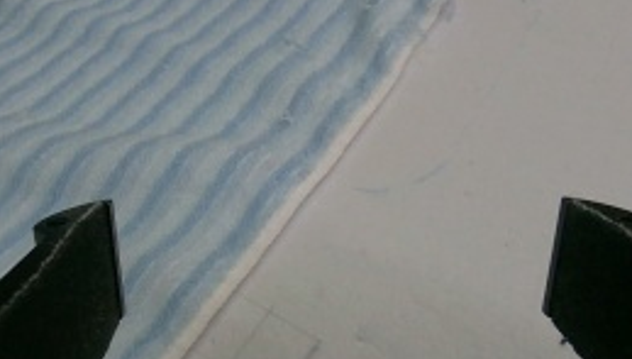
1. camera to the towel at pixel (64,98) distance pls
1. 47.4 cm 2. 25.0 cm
2
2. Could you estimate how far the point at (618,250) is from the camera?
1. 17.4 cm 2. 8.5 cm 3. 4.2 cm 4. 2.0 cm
2
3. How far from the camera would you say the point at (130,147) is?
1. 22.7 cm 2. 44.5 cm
1
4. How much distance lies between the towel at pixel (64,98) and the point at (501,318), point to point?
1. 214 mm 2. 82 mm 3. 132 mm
1
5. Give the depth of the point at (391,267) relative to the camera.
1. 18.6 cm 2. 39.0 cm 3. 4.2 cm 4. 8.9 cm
1
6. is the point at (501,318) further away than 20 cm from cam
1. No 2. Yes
1
